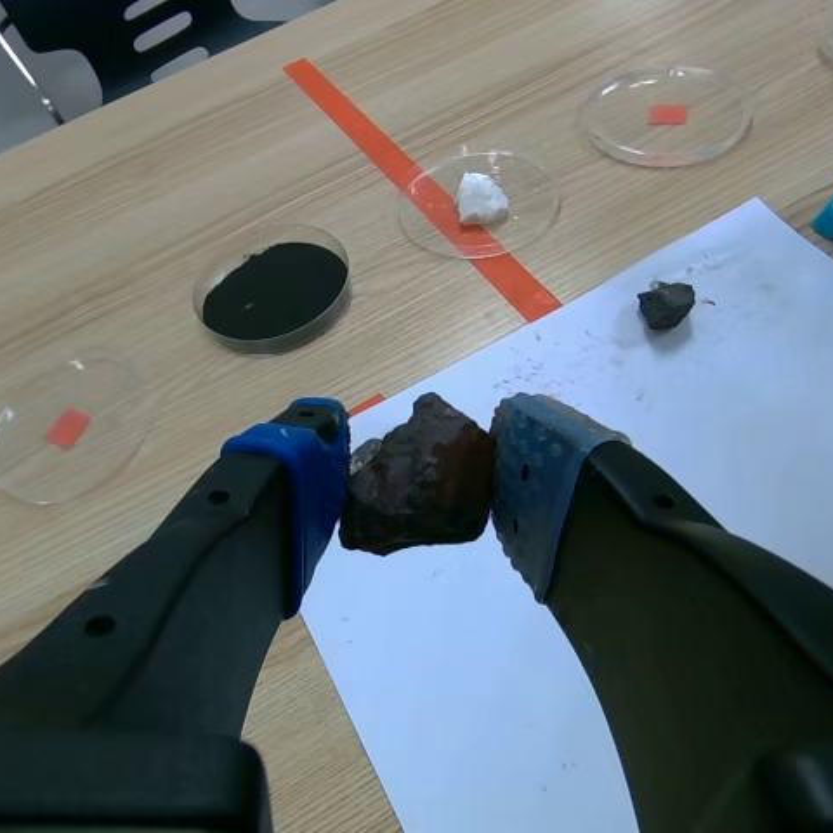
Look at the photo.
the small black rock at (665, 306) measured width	1.0 in
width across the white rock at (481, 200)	1.1 in
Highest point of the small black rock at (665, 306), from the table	0.7 in
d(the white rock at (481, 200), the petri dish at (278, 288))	4.8 in
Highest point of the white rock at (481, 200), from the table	0.6 in
